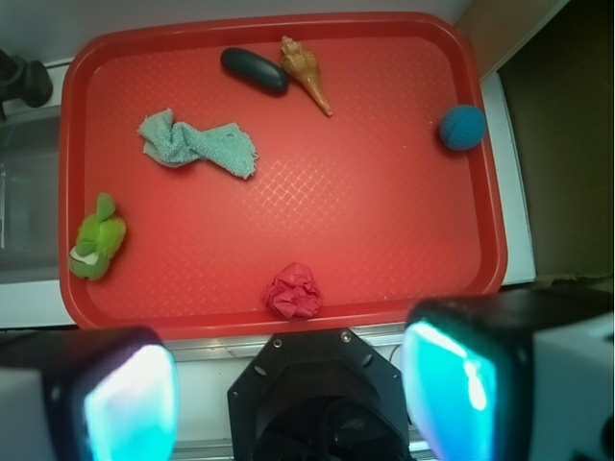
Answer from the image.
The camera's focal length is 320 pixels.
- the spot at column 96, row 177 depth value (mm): 289
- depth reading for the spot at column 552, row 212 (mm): 270
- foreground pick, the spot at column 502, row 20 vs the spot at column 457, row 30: spot at column 502, row 20
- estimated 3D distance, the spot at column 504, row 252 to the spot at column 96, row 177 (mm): 382
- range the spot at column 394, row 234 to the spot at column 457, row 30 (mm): 221
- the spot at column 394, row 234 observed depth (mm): 290
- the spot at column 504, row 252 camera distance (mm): 277
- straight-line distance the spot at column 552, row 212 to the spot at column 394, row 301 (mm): 165
